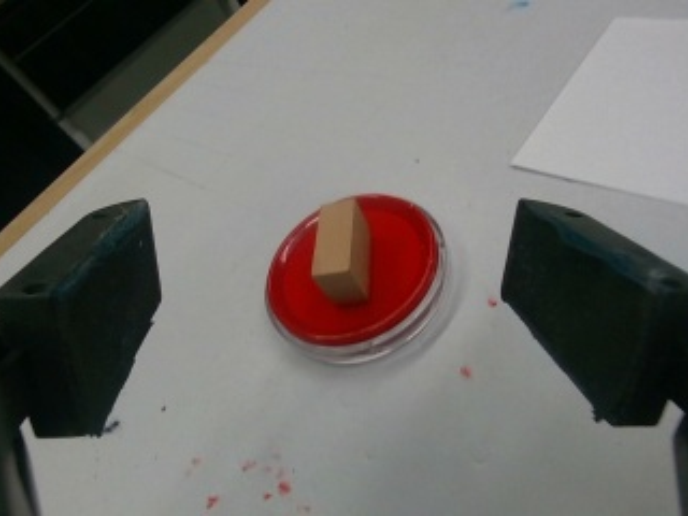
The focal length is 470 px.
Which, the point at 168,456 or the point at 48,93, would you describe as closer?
the point at 168,456

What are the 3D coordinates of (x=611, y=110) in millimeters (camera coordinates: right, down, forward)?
(117, -65, 214)

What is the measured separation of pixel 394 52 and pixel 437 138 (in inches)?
3.96

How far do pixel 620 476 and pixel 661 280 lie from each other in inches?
3.54

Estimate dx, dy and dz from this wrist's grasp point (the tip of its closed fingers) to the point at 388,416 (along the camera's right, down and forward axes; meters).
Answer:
(0.019, 0.061, 0.061)

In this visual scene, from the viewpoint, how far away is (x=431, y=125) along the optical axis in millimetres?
254

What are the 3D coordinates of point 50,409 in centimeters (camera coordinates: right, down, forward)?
(-4.5, 2.3, 6.8)

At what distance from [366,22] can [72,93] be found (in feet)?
4.888

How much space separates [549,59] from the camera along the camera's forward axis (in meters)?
0.250

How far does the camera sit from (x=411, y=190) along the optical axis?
0.757 feet

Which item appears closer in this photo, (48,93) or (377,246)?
(377,246)

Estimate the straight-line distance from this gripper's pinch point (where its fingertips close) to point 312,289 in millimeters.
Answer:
94

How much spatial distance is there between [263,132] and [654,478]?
0.897 ft

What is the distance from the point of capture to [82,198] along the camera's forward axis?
365 mm

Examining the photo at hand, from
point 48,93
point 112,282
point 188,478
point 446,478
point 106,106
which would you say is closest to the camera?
point 112,282

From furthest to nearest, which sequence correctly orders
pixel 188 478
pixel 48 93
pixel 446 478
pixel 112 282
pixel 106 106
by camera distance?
pixel 106 106
pixel 48 93
pixel 188 478
pixel 446 478
pixel 112 282

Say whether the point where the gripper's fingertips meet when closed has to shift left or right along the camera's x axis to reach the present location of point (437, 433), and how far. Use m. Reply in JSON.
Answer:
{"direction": "right", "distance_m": 0.035}

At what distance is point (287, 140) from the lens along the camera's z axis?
298 mm

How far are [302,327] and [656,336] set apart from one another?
132mm

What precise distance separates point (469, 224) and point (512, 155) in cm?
4.3

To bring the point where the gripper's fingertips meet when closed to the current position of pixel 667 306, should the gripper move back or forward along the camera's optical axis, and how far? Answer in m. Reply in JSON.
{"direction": "back", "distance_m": 0.037}

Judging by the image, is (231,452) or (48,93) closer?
(231,452)

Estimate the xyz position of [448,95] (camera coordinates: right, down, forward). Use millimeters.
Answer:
(57, -90, 263)

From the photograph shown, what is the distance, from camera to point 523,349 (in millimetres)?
166

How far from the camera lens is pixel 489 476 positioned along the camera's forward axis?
0.481 ft

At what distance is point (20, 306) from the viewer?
0.062 meters

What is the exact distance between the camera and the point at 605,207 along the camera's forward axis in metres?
0.187
